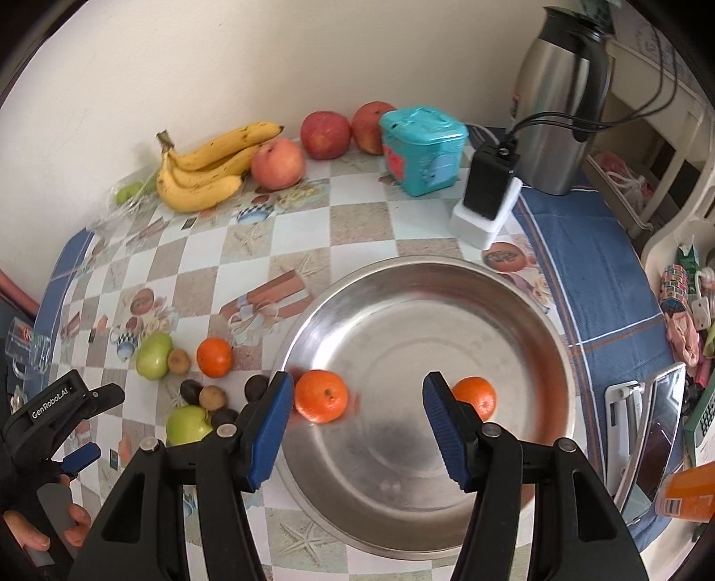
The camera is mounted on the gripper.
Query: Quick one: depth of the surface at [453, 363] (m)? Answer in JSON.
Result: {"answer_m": 0.214}
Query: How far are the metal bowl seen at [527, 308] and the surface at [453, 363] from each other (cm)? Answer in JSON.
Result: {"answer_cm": 7.8}
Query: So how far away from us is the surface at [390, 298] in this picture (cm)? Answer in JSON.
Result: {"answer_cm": 23.5}
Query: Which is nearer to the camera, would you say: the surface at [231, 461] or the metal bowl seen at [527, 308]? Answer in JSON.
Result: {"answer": "surface at [231, 461]"}
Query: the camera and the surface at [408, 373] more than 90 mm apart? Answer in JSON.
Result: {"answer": true}
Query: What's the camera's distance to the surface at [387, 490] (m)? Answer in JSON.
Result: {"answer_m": 0.174}
